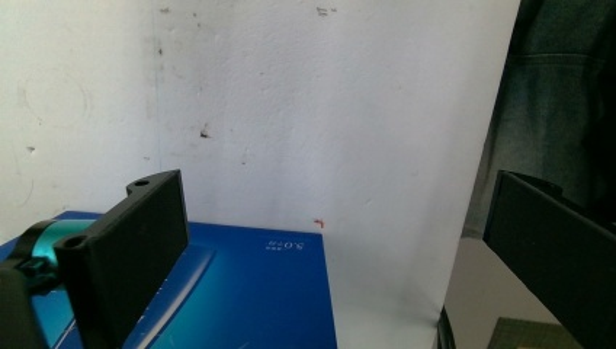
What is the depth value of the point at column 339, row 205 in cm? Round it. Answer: 31cm
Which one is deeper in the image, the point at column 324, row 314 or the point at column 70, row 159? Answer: the point at column 70, row 159
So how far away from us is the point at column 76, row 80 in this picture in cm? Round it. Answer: 26cm
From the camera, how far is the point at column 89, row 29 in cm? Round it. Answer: 25cm
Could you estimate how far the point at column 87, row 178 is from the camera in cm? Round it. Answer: 29cm
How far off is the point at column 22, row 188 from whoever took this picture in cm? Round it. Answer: 29cm
